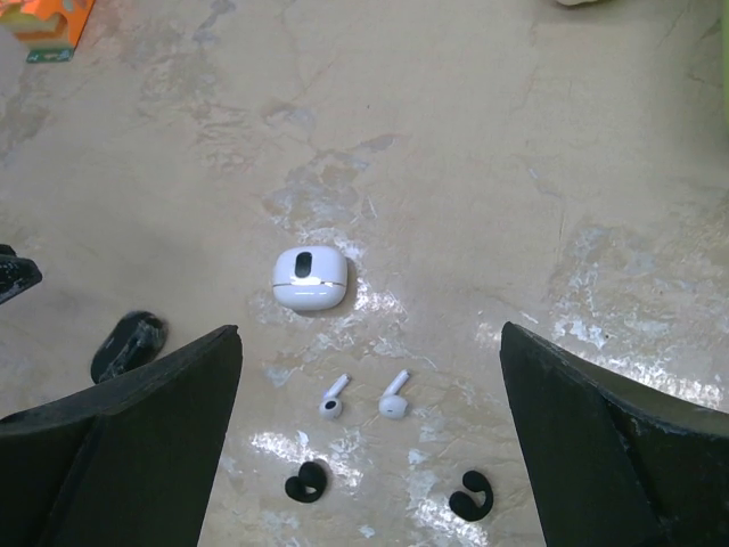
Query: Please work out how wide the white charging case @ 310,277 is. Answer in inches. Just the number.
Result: 2.1
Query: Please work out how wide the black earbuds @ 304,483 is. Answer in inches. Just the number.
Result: 1.1
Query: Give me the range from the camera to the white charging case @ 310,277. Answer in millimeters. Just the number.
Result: 303
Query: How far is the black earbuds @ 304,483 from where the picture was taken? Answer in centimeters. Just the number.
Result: 28.4
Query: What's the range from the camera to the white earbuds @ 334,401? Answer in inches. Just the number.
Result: 11.4
